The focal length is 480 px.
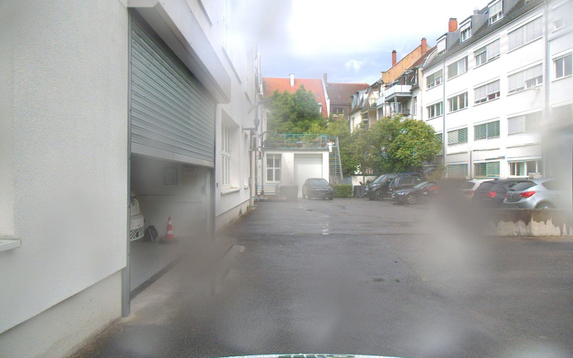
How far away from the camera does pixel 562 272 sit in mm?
7571

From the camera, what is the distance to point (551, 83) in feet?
103

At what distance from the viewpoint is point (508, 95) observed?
119 ft

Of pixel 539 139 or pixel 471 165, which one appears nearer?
pixel 539 139

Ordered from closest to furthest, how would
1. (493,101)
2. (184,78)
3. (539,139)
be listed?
(184,78), (539,139), (493,101)

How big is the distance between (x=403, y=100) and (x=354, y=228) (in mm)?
47468

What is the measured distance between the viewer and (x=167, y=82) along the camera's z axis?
22.4 feet

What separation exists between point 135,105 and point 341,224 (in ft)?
35.4

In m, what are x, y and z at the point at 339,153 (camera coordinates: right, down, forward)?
(4.74, -2.16, 47.78)

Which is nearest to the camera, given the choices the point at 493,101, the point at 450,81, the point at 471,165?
the point at 493,101

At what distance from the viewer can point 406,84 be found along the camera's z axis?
5810cm

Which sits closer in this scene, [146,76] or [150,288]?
[146,76]

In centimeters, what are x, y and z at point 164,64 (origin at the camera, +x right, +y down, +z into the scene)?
(-178, -149, 675)

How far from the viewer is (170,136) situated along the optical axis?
710 cm

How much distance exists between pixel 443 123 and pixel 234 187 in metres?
35.4

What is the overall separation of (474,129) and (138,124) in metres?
40.5

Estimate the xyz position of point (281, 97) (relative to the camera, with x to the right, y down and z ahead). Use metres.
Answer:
(-1.51, -11.49, 74.04)

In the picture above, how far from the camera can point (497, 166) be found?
38.2m

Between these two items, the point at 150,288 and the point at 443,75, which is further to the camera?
the point at 443,75

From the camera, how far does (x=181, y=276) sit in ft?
24.5

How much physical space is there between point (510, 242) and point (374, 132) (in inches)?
1534

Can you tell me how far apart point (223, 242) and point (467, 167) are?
35.8m

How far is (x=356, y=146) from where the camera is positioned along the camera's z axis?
155 ft
